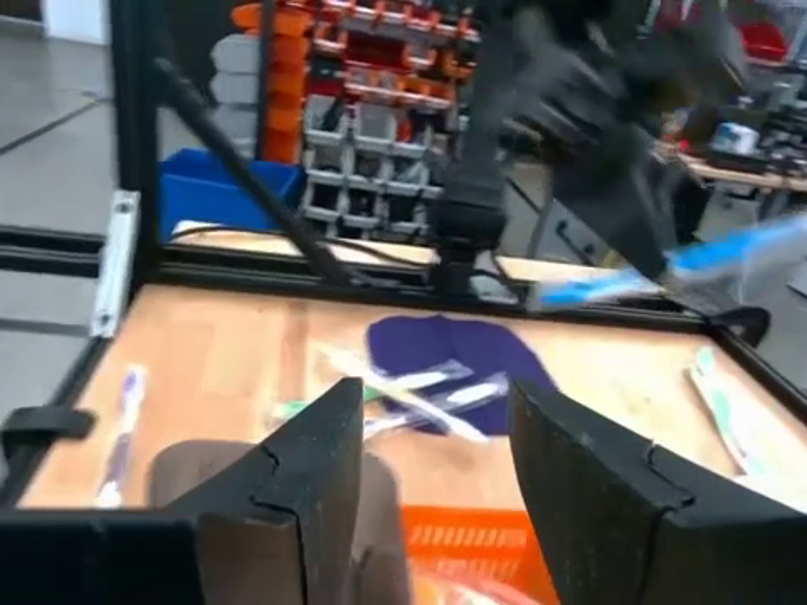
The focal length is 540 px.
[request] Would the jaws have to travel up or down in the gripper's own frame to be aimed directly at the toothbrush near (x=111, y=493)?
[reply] down
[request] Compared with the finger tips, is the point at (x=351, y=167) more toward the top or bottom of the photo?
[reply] top
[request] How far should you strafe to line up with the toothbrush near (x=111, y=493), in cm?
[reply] 19.4 left
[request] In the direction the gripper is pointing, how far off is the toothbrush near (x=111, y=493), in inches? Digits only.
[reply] 7.9
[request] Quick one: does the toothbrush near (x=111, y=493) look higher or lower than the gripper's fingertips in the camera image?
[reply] lower
